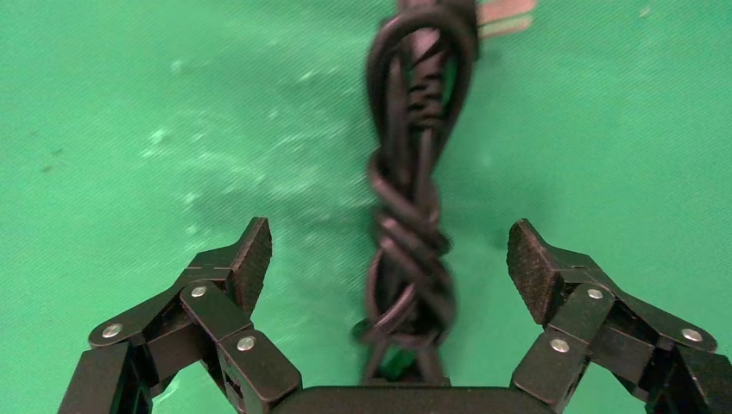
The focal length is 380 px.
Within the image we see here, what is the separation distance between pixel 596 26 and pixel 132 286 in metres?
0.241

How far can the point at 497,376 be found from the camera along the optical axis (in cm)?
19.6

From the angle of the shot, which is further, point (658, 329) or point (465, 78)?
point (465, 78)

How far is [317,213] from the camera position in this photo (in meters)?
0.174

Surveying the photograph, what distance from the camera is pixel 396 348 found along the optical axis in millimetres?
160

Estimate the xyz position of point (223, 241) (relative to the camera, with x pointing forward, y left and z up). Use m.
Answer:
(0.175, 0.067, -0.014)

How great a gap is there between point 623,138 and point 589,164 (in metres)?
0.019

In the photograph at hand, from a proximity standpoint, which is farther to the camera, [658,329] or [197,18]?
[197,18]

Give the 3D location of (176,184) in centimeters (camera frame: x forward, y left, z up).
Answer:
(16.9, 8.6, 1.2)

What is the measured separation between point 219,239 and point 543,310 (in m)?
0.139

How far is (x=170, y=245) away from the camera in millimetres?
175

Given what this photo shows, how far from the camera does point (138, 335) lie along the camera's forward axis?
0.309ft

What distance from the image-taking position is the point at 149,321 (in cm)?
9.8

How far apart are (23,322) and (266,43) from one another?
17.8 cm

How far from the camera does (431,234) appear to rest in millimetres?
144

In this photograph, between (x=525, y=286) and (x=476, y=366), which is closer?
(x=525, y=286)

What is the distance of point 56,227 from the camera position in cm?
17.2

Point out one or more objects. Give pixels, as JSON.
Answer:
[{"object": "power cord", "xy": [413, 155]}]
